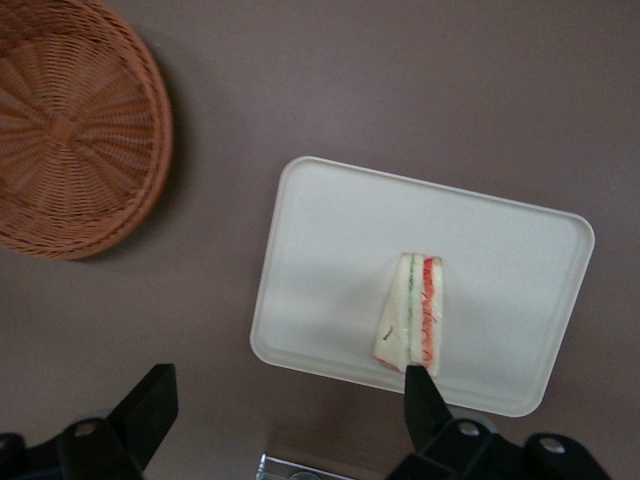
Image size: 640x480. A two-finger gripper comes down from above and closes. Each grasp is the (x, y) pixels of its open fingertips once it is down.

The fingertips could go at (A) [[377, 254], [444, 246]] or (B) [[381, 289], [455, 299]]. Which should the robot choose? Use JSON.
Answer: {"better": "B", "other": "slips"}

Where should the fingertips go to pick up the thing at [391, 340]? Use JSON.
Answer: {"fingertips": [[385, 312], [447, 320]]}

